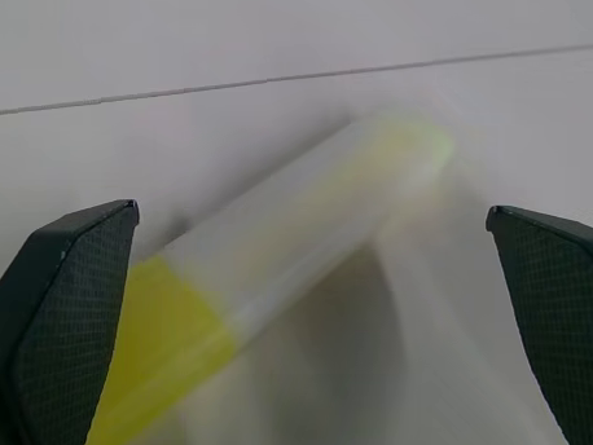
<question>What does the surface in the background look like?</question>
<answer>It is a pale, whitish surface with a thin dark line running across it.</answer>
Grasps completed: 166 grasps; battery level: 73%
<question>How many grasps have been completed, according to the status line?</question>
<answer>The status line says 166 grasps have been completed.</answer>
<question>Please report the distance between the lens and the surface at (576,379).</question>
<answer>Roughly 0.077 meters.</answer>
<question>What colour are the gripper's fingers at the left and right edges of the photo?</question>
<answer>The gripper's fingers are black or very dark grey.</answer>
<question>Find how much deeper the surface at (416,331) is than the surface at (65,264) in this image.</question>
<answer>Roughly 0.066 meters.</answer>
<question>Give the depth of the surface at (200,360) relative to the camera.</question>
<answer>Roughly 0.106 meters.</answer>
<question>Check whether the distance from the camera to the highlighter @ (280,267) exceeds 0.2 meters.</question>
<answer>No.</answer>
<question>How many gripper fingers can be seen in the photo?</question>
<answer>Two fingers</answer>
